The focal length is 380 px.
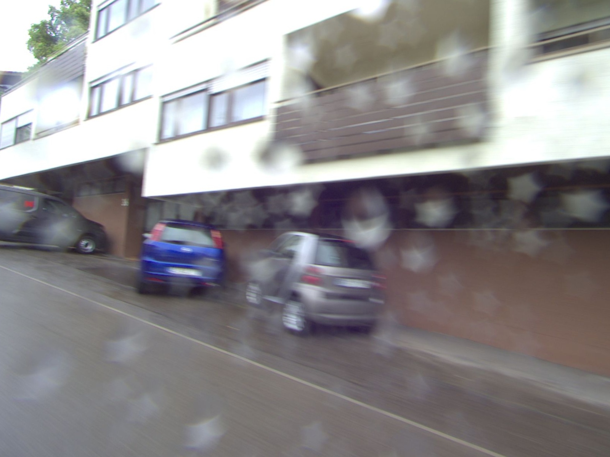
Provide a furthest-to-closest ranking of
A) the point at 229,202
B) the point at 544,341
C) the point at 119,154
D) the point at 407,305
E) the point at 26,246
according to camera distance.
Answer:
the point at 26,246 → the point at 119,154 → the point at 229,202 → the point at 407,305 → the point at 544,341

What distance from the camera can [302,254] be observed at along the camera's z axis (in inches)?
235

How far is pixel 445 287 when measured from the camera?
695 cm

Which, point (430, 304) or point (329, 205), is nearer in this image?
point (430, 304)

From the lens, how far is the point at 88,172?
14.7 m

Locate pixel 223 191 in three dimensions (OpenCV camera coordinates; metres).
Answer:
(-1.85, -0.81, 8.74)

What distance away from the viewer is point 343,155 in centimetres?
646

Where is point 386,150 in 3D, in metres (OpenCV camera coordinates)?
(1.32, -1.21, 6.06)

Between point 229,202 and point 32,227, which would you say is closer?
point 229,202

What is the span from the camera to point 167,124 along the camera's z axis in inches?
413

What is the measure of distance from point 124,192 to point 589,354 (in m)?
14.6

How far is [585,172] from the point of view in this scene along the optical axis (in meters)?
5.87

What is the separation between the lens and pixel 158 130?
33.9 feet

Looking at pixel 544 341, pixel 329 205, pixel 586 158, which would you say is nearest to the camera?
pixel 586 158

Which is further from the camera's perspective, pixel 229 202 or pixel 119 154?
pixel 119 154

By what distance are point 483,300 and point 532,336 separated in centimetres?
90

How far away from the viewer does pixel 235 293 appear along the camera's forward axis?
8.70m

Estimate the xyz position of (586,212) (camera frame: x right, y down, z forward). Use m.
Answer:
(4.58, -0.25, 5.90)

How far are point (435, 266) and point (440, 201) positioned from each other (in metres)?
1.23

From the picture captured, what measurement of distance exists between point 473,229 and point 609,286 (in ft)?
7.13

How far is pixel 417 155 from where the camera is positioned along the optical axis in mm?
5761

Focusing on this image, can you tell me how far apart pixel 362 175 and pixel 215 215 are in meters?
6.43

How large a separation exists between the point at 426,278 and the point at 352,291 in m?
2.17
